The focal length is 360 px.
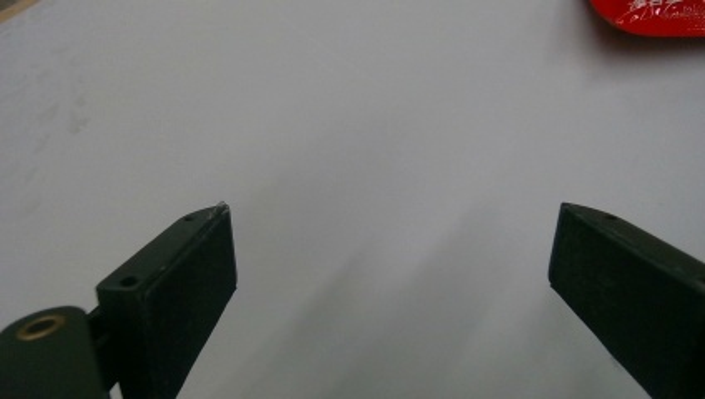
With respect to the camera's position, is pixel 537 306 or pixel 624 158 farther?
pixel 624 158

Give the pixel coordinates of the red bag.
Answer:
(657, 15)

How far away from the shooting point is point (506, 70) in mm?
174

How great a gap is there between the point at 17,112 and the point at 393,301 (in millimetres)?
266

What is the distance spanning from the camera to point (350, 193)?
0.155m

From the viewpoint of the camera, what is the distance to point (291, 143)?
0.175m

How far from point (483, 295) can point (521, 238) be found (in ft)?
0.086

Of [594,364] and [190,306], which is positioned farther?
[594,364]

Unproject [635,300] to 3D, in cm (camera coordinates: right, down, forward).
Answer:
(5.6, 2.0, 7.0)

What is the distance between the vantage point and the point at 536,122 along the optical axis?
0.156 meters

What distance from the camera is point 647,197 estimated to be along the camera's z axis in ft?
0.431

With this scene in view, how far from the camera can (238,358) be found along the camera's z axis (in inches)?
5.09

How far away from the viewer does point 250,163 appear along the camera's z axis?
174mm

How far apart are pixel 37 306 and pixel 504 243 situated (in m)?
0.196

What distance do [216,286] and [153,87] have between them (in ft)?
0.601

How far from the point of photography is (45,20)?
285mm

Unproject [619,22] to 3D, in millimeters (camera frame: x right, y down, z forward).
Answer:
(115, -76, 154)
